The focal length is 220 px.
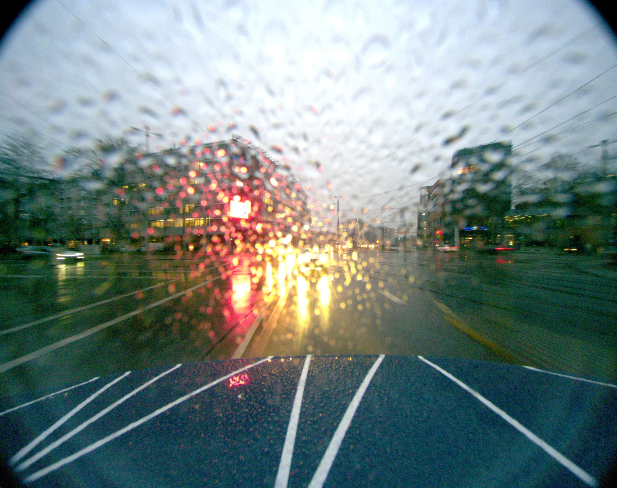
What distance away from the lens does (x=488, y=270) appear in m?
12.4

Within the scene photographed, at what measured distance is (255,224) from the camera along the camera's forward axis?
2189 inches

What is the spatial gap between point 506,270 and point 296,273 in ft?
39.3

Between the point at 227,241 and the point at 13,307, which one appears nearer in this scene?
the point at 13,307

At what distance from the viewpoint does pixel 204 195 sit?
48.8 meters

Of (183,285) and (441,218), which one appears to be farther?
(441,218)

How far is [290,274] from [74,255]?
2181cm

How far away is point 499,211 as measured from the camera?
1769 inches

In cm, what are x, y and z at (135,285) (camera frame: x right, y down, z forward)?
(-761, 169, 946)

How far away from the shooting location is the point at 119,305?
21.3ft

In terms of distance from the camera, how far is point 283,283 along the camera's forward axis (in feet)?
30.2

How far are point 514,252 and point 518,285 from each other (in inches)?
1106

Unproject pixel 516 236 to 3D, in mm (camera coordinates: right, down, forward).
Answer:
(45268, -2118, 47514)

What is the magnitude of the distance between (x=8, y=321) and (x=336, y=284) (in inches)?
359

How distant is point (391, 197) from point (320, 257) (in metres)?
15.1

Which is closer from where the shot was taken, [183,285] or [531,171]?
[183,285]

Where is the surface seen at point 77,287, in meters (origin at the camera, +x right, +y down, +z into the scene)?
(-9.81, 1.72, 9.14)

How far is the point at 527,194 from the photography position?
3940 centimetres

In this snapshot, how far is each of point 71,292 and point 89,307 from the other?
3.42m

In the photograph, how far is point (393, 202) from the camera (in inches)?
1076

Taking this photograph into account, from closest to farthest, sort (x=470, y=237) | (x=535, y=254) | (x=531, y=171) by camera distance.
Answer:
1. (x=535, y=254)
2. (x=531, y=171)
3. (x=470, y=237)

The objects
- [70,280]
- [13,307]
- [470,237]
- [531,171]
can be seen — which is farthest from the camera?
[470,237]

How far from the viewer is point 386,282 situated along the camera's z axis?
29.5 ft
